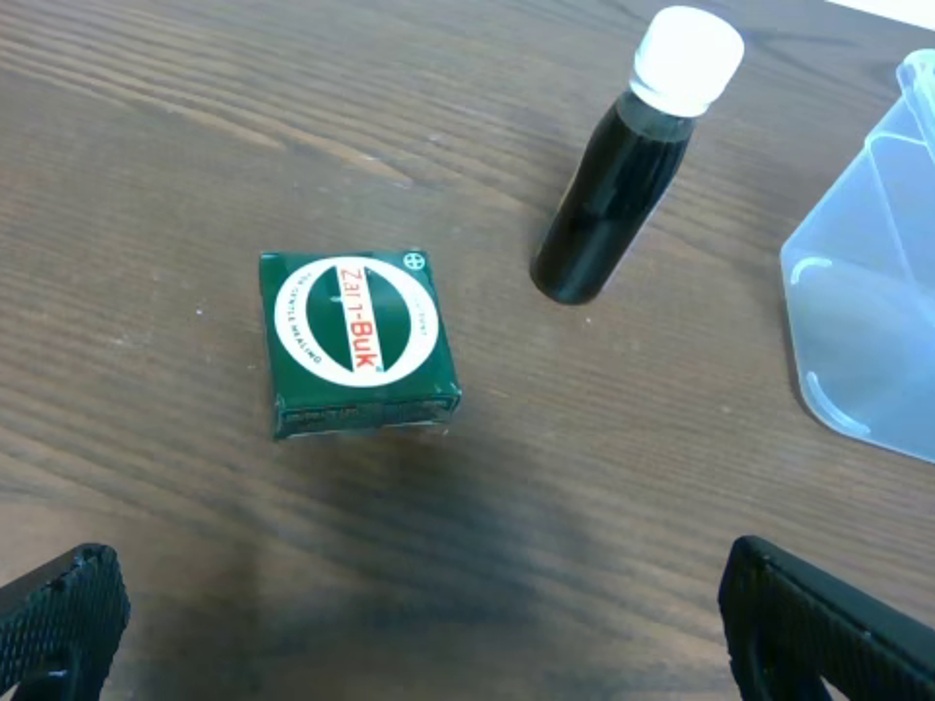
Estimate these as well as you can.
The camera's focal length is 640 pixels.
Prompt: how far is the small green box located at x=361, y=368 off the gripper centerline, left or right? Use inches.
Response: left 0.6

Prompt: What's the sideways correction so the jaws line up with the white cap located at x=690, y=49? Use inches.
Response: right 3.5

Prompt: Check the wrist cam and decide if the hand goes up or down to aim at the white cap located at x=690, y=49.
Response: up

Prompt: Forward gap along the gripper's axis between gripper tips and the small green box located at x=361, y=368? Use inches.
Response: 4.4

Prompt: How far past the fingertips, in the pointing direction, is the white cap located at x=690, y=49? Use inches.
Response: 5.7

